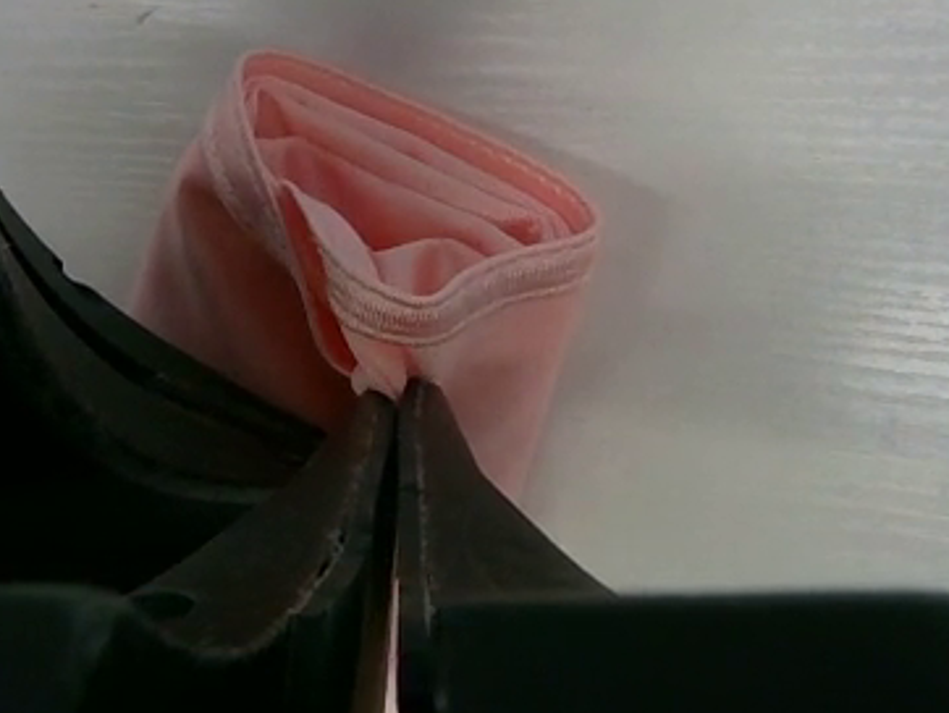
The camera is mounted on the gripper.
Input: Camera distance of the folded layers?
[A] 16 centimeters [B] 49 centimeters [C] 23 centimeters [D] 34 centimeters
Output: [A] 16 centimeters
